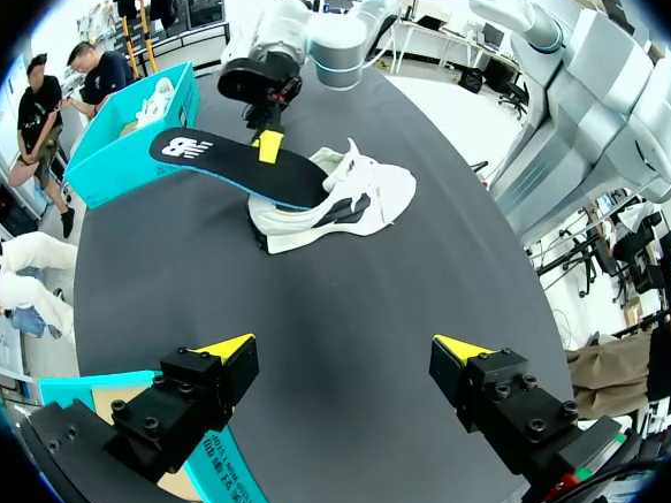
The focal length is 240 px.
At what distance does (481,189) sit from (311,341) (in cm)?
50.6

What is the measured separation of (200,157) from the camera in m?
0.232

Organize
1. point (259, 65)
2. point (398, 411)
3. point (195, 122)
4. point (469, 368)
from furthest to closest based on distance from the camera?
point (195, 122), point (398, 411), point (259, 65), point (469, 368)

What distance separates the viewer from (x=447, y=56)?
281.1 centimetres

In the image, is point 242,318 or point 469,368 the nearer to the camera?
point 469,368

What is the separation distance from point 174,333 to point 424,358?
0.380 m

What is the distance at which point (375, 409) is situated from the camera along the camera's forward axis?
0.285 meters

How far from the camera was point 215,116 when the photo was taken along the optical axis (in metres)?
0.516

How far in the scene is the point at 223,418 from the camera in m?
0.064

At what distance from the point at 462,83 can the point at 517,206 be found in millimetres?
3311

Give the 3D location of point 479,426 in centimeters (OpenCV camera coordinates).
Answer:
(5.0, 6.2, 5.8)

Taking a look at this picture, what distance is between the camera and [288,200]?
11.70 inches

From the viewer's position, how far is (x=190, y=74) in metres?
0.446

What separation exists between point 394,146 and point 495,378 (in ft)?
1.789

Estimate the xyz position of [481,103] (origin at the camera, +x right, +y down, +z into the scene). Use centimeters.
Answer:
(204.8, -210.5, 250.2)

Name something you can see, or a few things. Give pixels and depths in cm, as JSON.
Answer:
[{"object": "shoe", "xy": [337, 196], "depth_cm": 32.3}]

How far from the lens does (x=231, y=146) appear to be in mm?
257
